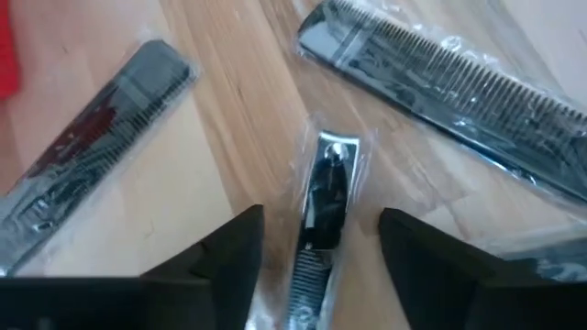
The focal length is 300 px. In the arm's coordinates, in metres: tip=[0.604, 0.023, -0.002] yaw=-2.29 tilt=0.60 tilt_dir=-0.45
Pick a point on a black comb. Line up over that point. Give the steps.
Black comb: at (502, 117)
Spot straight below the gripper: (322, 216)
Offset right in the picture ≈ 0.065 m
Offset up in the picture ≈ 0.034 m
Picture right, in the arm's axes = (cos(yaw), sin(yaw)) = (cos(-2.29), sin(-2.29)) = (-0.659, -0.752)
Picture up, in the arm's axes = (-sin(yaw), cos(yaw)) = (0.752, -0.659)
Move = offset right × picture right + offset up × picture up = 0.065 × (-0.659, -0.752) + 0.034 × (0.752, -0.659) = (-0.017, -0.071) m
Target = tip + move = (0.604, 0.023) + (-0.017, -0.071) = (0.587, -0.048) m
Length of the move = √((-0.017)² + (-0.071)²) = 0.073 m
Already lined up (within 0.02 m)? 0.073 ≥ 0.02, so no
